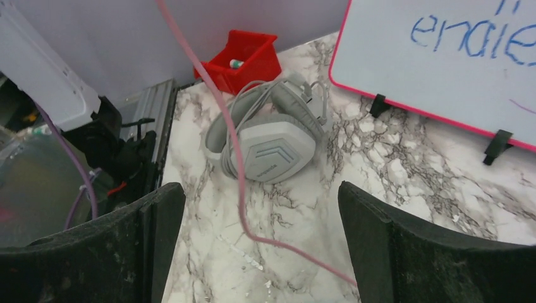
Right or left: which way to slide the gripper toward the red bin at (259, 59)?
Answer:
left
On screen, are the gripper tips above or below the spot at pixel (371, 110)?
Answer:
below
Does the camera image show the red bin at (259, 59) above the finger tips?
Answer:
yes
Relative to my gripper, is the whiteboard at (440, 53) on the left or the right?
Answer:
right
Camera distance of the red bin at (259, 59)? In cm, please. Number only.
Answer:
51.1
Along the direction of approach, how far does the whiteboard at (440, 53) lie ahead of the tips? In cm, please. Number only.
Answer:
23.7
